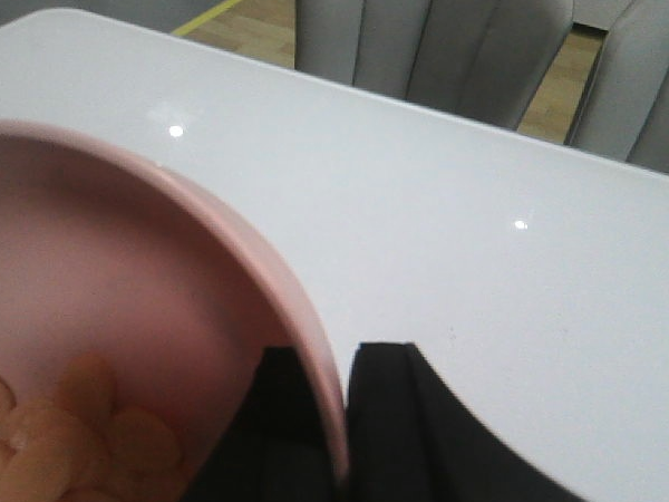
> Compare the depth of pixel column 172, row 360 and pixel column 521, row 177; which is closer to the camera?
pixel column 172, row 360
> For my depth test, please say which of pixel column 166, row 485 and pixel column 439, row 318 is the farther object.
pixel column 439, row 318
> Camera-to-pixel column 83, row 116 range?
538 millimeters
